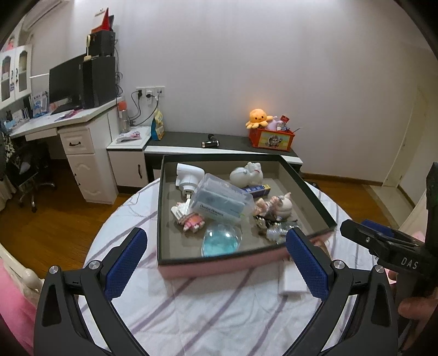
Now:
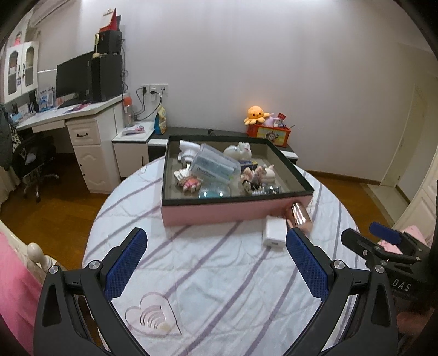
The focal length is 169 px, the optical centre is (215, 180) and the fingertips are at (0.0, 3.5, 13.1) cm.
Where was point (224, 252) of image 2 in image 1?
[236, 310]
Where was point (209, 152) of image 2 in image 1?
[215, 185]
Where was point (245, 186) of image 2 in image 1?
[259, 222]
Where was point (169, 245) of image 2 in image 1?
[172, 304]
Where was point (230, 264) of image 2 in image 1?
[243, 323]
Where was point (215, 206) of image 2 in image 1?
[224, 261]
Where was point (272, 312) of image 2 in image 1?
out of view
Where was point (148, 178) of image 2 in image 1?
[140, 212]
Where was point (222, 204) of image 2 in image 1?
[232, 259]
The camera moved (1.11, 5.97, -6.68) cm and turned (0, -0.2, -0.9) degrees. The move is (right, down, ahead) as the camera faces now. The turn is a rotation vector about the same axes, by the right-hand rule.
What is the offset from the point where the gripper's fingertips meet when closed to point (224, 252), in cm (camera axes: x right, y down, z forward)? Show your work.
In image 1: (236, 310)
Lens distortion: too large to triangulate
Depth by eye ≈ 23.5 cm
Right of the camera ≈ 1.5 cm
Down from the camera ≈ 10.8 cm
Offset = (right, down, depth) - fingertips = (1.5, 10.8, 23.5) - (0.0, 3.5, 13.1) = (1.5, 7.3, 10.4) cm
Between the fingers? no
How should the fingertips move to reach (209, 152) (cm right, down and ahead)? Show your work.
In image 1: (215, 185)
Lens distortion: small
Corrected for the turn = (215, 185) rotated by (0, 0.2, 0.9) degrees = (216, 185)
Parallax in y = 185 - 152 = 33 px
Pixels from centre = 185 - 180 = 5 px
Depth = (focal length · move down - pixels from centre · move ahead) / parallax = (169 · 5.97 - 5 · (-6.68)) / 33 = (1008.93 - (-33.4)) / 33 = 1042.33 / 33 = 31.6 cm
Right of the camera ≈ -1.0 cm
Down from the camera ≈ -5.1 cm
Offset = (right, down, depth) - fingertips = (-1.0, -5.1, 31.6) - (0.0, 3.5, 13.1) = (-1.0, -8.6, 18.5) cm
Between the fingers? no
